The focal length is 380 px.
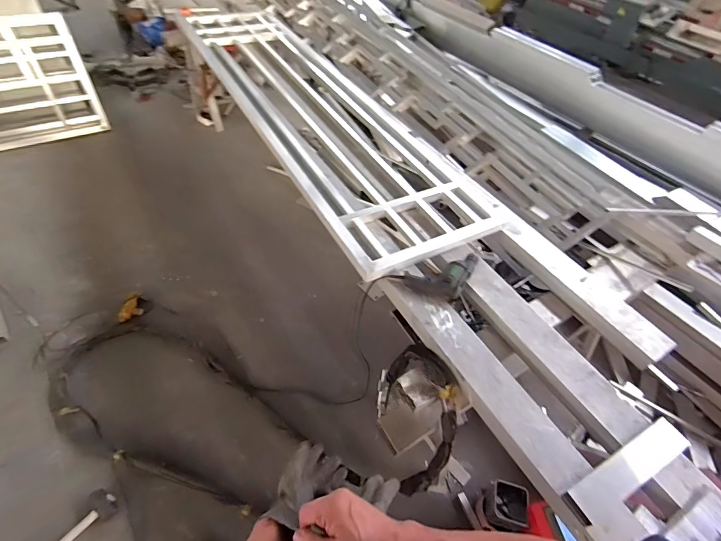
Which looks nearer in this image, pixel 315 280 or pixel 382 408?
pixel 382 408

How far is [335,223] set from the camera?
1.31 meters

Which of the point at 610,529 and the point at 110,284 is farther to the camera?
the point at 110,284

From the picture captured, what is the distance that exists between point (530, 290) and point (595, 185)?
0.57m

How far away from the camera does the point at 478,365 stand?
3.346ft

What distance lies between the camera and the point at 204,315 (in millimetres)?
1811

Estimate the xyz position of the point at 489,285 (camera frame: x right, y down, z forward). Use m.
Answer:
(0.414, 0.049, 1.222)

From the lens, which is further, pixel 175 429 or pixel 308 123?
pixel 308 123

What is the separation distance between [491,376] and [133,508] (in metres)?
1.35

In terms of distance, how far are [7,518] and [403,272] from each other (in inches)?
57.92

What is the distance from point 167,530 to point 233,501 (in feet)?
0.77

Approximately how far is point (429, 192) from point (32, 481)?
1.75 m

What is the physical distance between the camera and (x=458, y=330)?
1113 mm

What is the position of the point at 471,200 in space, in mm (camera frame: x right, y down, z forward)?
(431, -271, 1470)

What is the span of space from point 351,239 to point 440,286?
32.6 centimetres

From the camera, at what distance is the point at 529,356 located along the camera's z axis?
1.10 m

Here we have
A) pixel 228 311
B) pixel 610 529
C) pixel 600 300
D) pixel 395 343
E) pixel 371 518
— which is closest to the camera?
pixel 371 518

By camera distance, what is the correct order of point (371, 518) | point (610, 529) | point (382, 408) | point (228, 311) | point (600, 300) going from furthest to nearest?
point (228, 311) > point (382, 408) > point (600, 300) > point (610, 529) > point (371, 518)

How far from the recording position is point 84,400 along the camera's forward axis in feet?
5.07

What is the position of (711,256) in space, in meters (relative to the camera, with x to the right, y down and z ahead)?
(1.264, -0.051, 1.384)

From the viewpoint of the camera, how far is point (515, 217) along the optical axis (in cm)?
142.8

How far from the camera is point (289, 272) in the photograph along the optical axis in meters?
2.01

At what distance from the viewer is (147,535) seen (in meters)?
1.32
